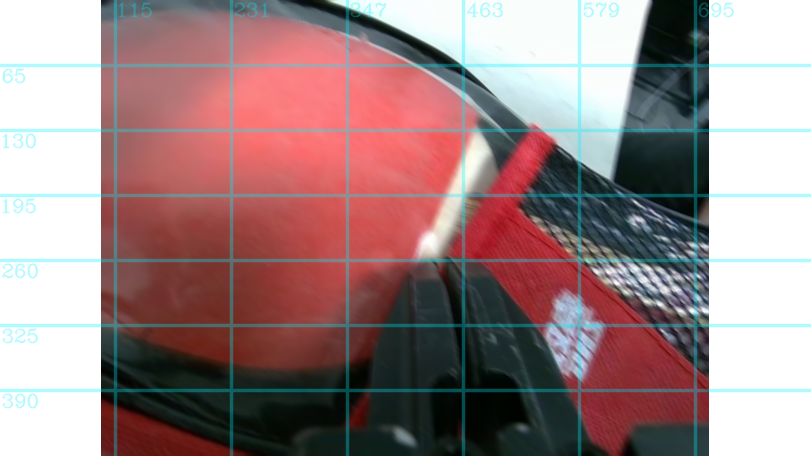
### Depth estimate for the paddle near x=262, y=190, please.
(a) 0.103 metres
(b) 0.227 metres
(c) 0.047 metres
(a)

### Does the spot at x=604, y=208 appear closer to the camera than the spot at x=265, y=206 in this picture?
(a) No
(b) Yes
(a)

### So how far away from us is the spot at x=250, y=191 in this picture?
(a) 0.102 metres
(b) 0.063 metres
(a)

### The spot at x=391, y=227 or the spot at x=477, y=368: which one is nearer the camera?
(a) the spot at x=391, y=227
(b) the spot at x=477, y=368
(b)

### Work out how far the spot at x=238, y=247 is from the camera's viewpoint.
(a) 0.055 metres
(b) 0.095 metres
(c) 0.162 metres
(b)

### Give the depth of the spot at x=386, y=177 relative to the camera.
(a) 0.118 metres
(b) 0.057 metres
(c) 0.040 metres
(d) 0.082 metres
(a)

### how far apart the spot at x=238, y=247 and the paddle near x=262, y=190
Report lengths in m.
0.018 metres

